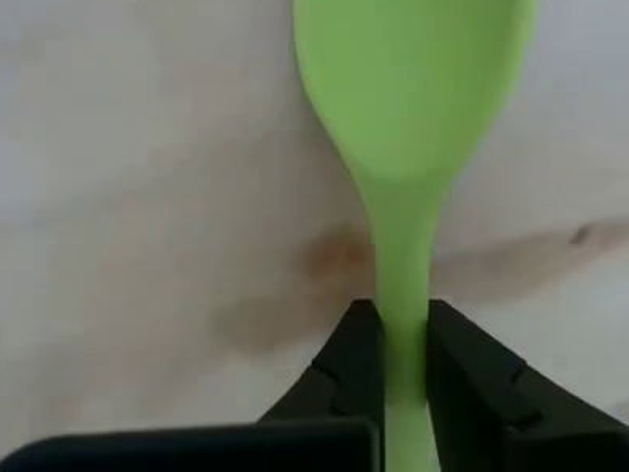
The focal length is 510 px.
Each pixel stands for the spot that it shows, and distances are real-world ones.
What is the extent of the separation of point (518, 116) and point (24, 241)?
4.35 inches

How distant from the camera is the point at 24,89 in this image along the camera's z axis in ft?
0.35

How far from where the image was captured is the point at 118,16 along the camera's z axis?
0.341ft

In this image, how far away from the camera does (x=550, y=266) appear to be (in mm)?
120

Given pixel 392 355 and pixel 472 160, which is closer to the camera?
pixel 392 355

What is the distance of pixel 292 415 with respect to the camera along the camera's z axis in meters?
0.06

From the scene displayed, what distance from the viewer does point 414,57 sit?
0.09 m

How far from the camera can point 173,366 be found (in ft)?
0.39

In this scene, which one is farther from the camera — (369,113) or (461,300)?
(461,300)

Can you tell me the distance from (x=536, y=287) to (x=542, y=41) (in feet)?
0.19

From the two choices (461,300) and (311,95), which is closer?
(311,95)

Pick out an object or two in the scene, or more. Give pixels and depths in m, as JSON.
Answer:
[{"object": "green spoon", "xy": [411, 83], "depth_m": 0.094}]

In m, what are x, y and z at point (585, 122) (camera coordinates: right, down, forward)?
(0.063, -0.026, 0.114)

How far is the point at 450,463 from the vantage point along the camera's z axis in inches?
3.05

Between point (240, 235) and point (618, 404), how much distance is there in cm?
10.7

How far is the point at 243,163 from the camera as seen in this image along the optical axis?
0.11 metres

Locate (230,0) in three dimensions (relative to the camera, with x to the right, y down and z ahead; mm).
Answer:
(-17, -48, 105)

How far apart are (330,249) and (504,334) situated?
0.05m
